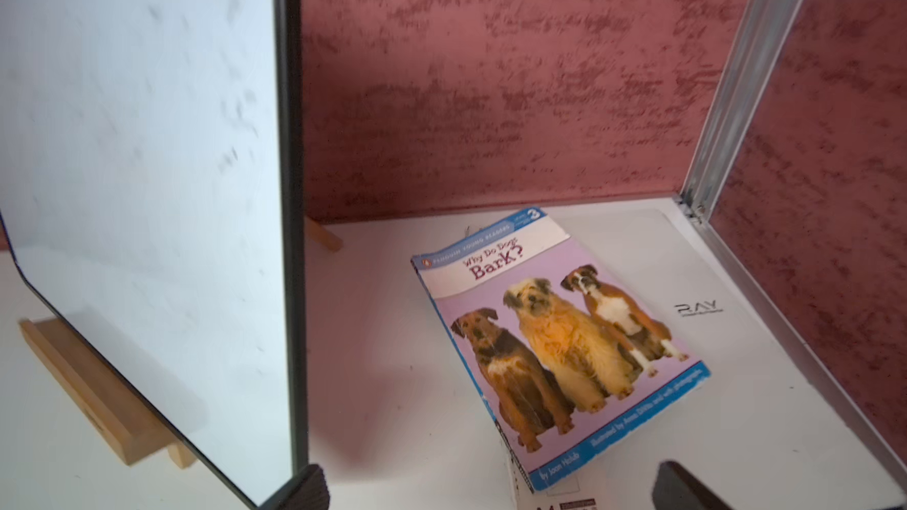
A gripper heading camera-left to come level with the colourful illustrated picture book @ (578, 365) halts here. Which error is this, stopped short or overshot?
overshot
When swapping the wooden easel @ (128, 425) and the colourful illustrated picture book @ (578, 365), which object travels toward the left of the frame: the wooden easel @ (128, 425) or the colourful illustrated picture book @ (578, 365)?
the colourful illustrated picture book
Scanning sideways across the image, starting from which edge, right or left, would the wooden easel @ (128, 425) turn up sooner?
left
